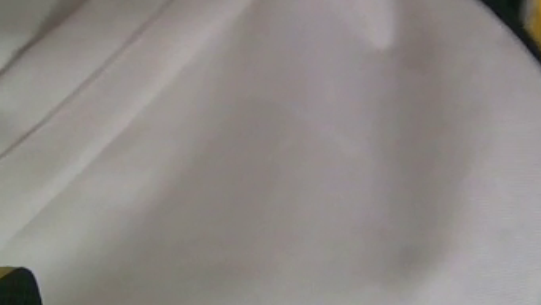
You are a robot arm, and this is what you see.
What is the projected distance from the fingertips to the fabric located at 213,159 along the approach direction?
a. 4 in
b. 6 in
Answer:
a
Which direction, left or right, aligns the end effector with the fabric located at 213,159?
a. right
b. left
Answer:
b
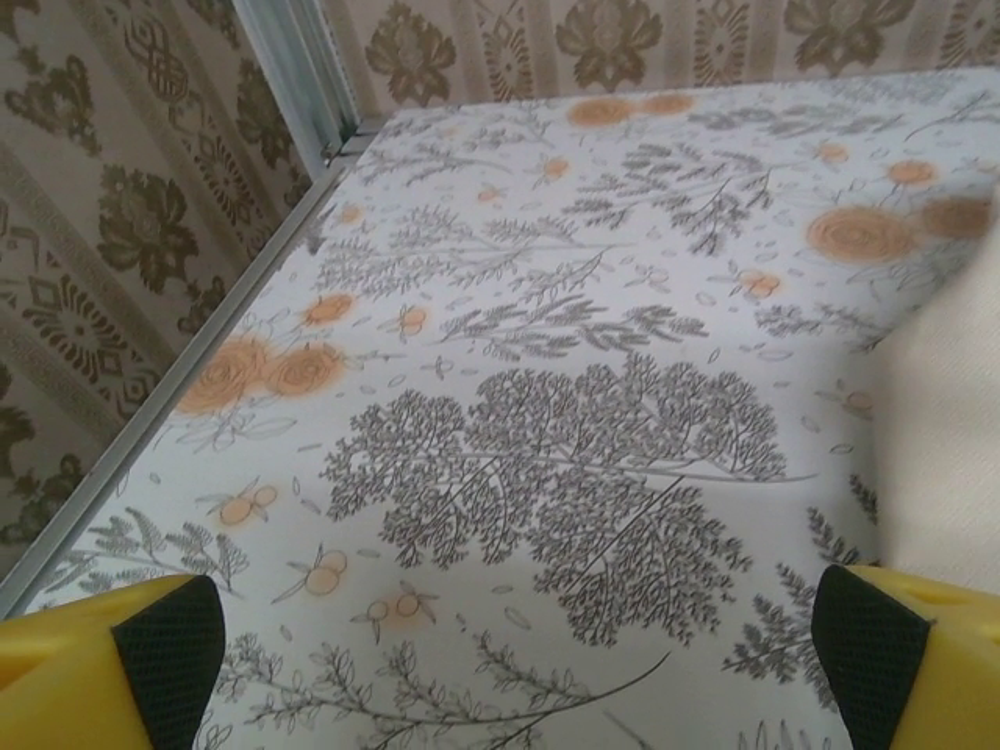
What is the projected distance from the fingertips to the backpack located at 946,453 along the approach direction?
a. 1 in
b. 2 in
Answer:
b
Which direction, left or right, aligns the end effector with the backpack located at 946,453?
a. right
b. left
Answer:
a
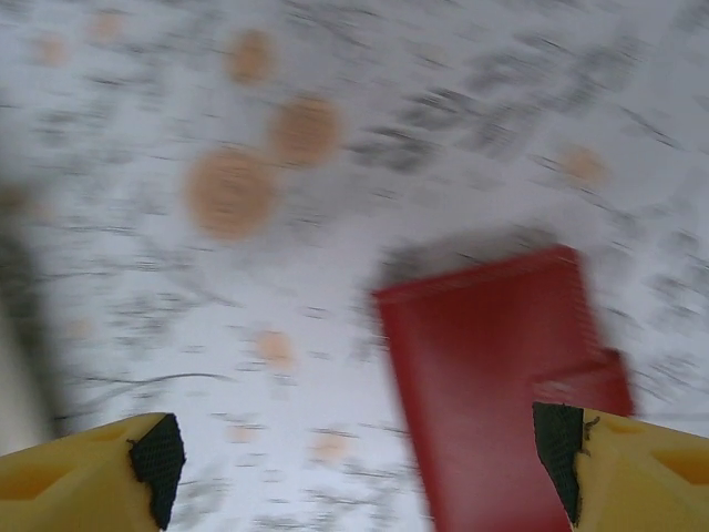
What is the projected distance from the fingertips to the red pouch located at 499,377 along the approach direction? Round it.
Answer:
2 in
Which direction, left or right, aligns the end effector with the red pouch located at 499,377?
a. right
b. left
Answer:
a
